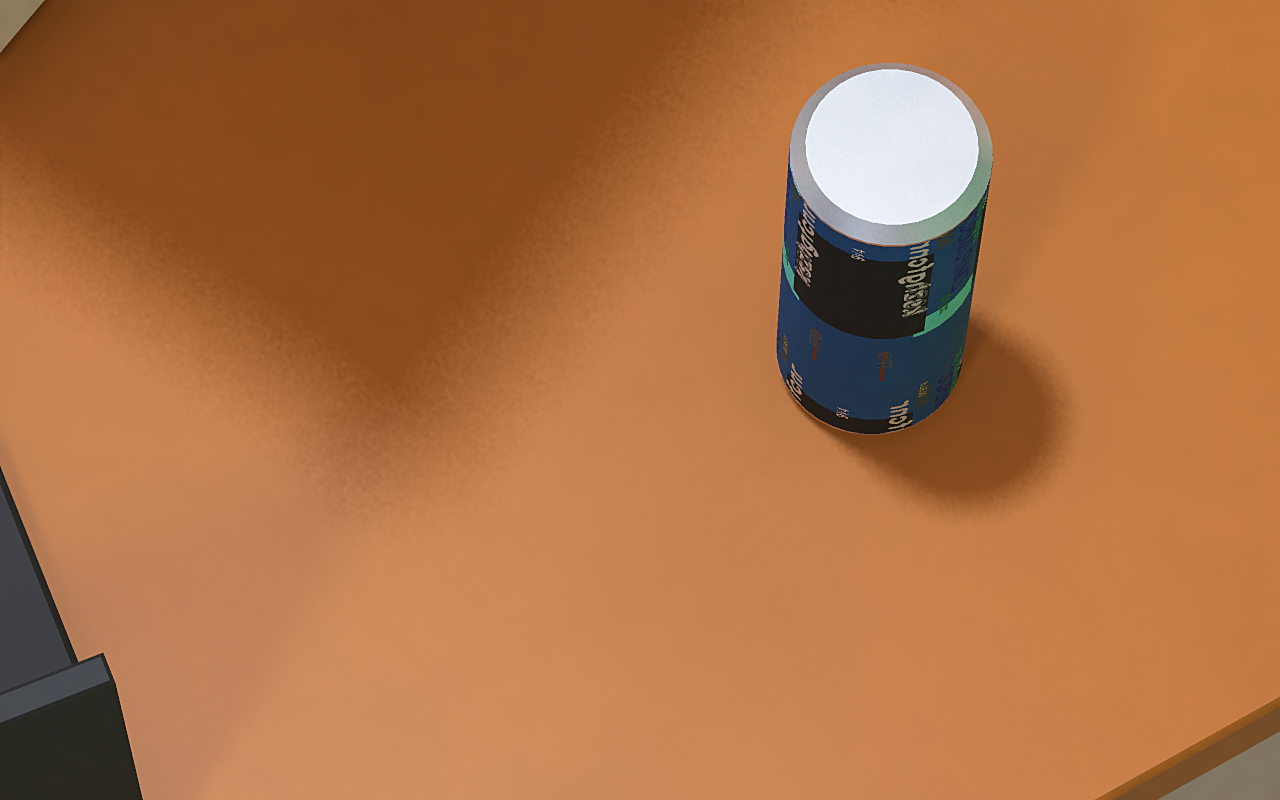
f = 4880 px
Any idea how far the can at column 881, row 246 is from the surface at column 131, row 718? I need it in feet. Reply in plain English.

approx 0.8 ft

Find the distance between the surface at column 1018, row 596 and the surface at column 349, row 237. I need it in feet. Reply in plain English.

~0.7 ft

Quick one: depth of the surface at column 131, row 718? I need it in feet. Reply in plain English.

Roughly 4.4 ft from the viewpoint.

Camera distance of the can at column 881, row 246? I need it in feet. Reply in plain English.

The can at column 881, row 246 sits about 4.1 ft away.

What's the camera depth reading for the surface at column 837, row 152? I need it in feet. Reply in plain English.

Somewhere near 4.2 ft.

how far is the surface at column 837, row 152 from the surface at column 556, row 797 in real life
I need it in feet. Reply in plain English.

I'd say 0.7 ft.

